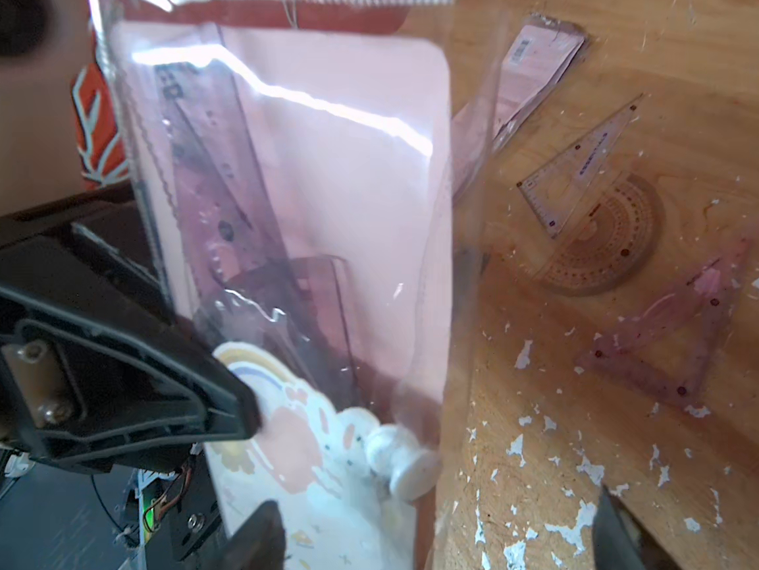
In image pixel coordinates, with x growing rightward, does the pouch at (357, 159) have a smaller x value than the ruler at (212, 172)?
no
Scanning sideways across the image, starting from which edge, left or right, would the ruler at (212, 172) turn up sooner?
left
